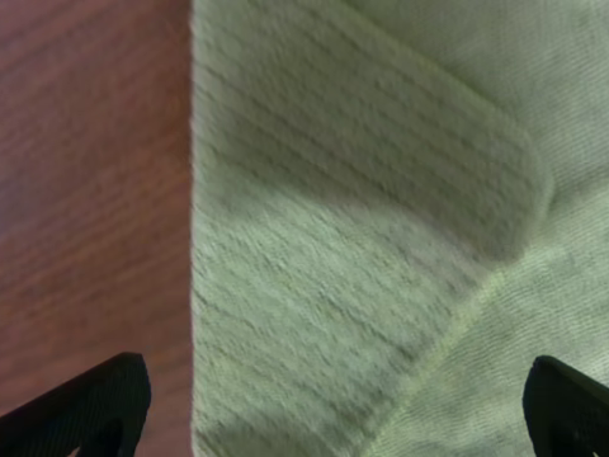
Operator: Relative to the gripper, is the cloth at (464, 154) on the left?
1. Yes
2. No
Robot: 2. No
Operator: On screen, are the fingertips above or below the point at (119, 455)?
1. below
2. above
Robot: 2. above
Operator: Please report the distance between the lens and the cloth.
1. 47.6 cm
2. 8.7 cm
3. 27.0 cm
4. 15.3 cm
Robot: 4. 15.3 cm
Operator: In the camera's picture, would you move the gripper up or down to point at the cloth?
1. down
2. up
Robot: 2. up
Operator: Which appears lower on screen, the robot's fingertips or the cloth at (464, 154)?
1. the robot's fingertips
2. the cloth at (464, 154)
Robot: 1. the robot's fingertips
